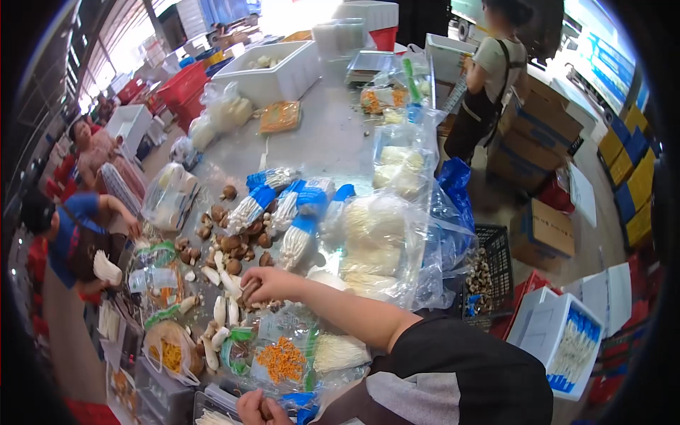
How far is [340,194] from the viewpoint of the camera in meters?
0.63

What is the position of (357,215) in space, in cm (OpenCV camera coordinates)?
(4.6, 0.9, 47.5)

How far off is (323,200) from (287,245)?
0.517 ft

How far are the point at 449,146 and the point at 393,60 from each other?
0.63 m

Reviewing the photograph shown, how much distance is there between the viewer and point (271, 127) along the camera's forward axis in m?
0.90

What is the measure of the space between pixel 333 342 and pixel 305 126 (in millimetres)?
873

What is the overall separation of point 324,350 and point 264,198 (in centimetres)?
46.0

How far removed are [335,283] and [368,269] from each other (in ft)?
0.27

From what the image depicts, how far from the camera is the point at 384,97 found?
0.83 m

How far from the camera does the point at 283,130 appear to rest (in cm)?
89.4

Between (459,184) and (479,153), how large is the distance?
1173 millimetres

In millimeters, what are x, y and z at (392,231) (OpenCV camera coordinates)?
(125, 46, 472)

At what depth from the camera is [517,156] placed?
1.14 m

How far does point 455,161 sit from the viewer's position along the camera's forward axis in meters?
0.78

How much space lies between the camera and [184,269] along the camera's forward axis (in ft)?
2.12

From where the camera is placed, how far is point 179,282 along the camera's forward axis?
0.59m

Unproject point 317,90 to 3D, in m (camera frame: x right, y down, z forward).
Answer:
(-0.106, -0.689, 1.107)

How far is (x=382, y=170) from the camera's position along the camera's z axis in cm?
63.8
